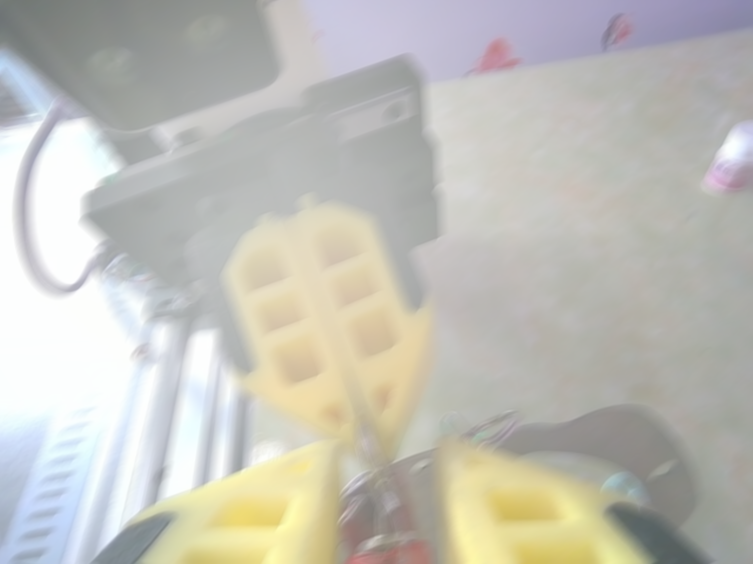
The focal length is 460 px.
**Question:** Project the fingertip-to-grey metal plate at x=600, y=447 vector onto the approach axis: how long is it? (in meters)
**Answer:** around 0.121 m

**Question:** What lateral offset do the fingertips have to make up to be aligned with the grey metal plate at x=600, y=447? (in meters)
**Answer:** right by 0.120 m

